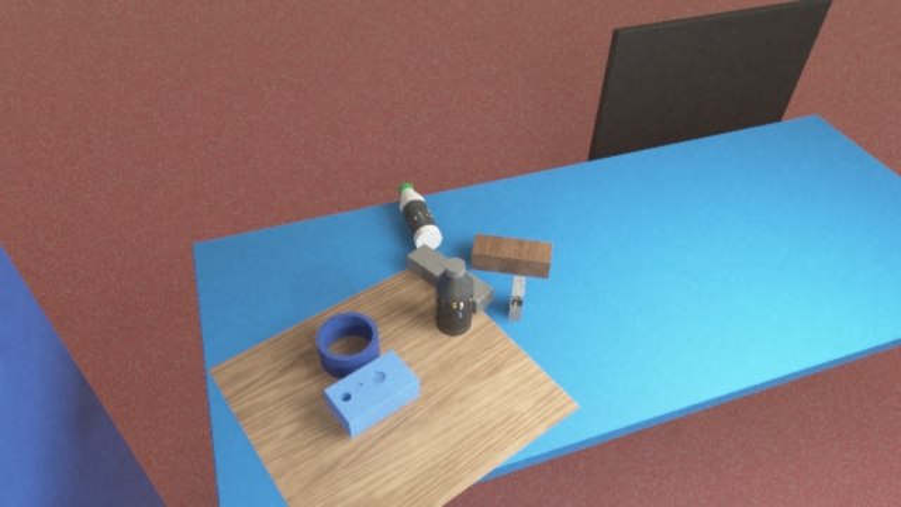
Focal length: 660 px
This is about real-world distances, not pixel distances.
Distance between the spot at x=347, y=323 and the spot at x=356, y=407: 159 mm
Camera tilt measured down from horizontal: 44 deg
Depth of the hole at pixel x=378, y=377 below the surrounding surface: 5 mm
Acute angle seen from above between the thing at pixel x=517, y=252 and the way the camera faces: 82 deg
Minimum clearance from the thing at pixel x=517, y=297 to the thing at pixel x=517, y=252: 62 mm
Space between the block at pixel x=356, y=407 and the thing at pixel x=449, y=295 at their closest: 97 mm
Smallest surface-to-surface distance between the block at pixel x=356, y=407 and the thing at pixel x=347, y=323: 10 mm
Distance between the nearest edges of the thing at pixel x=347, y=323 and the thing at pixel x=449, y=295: 98 mm
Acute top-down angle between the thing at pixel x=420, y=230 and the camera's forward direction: 20 deg
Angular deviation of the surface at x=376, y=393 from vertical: 90 deg
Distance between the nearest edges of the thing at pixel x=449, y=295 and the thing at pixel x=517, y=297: 60 mm
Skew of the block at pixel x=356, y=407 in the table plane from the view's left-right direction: 38 deg
